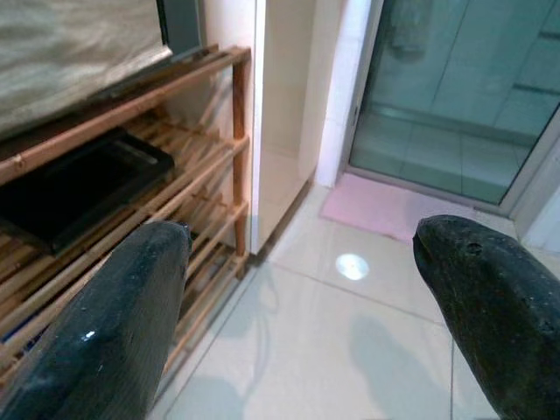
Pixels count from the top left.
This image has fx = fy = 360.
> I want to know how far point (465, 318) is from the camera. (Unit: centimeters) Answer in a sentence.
Point (465, 318) lies at roughly 7.8 cm from the camera.
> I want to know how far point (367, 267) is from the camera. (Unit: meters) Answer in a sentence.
Point (367, 267) is at a depth of 1.057 m.
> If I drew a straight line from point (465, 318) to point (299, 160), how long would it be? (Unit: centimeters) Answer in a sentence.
A straight line from point (465, 318) to point (299, 160) would be 100.0 cm long.
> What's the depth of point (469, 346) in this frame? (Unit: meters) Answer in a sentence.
Point (469, 346) sits 0.078 m from the camera.
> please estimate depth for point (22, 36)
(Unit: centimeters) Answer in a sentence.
Relative to the camera, point (22, 36) sits at a depth of 31.4 cm.
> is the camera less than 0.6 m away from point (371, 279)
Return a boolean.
False
